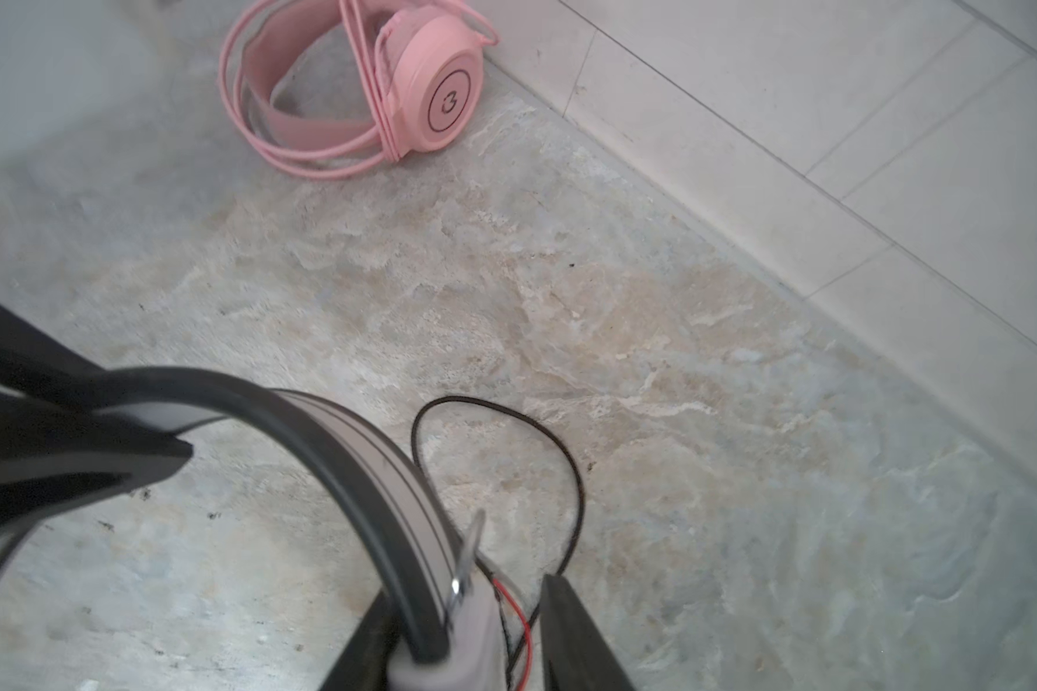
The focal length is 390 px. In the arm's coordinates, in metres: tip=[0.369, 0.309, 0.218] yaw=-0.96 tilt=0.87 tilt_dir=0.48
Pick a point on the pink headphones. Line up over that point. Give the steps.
Pink headphones: pixel (417, 59)
Spot straight below the gripper: (468, 601)
Offset right in the picture ≈ -0.027 m
Offset up in the picture ≈ 0.341 m
Picture right, in the arm's axes = (cos(yaw), sin(yaw)) = (cos(-0.96), sin(-0.96)) = (0.574, -0.819)
Picture up, in the arm's axes = (-sin(yaw), cos(yaw)) = (0.819, 0.574)
Move = offset right × picture right + offset up × picture up = -0.027 × (0.574, -0.819) + 0.341 × (0.819, 0.574) = (0.264, 0.218) m
New position = tip + move = (0.369, 0.309) + (0.264, 0.218) = (0.633, 0.527) m
Length of the move = √(0.264² + 0.218²) = 0.342 m
Lined up to begin with (within 0.02 m)? 0.342 ≥ 0.02, so no
